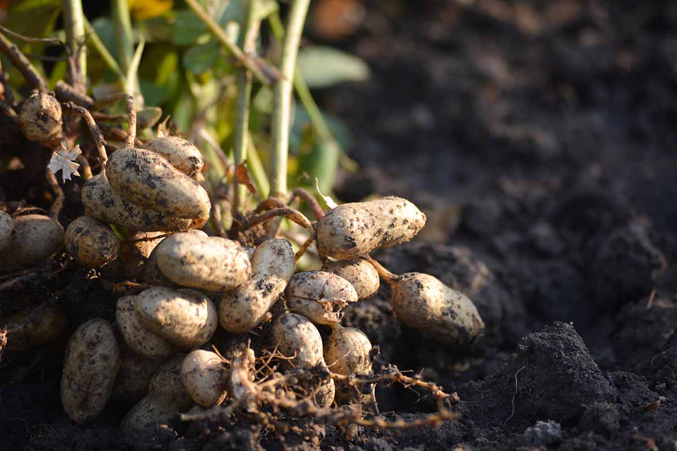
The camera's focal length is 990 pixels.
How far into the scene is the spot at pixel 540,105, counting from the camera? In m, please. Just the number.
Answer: 0.625
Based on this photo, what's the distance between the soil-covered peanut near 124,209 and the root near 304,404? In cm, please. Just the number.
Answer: 8.8
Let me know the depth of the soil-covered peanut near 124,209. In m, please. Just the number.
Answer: 0.328
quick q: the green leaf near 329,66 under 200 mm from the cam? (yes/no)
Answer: no
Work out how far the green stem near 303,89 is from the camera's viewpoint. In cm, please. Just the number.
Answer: 49.9
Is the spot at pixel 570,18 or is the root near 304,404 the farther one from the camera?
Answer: spot at pixel 570,18
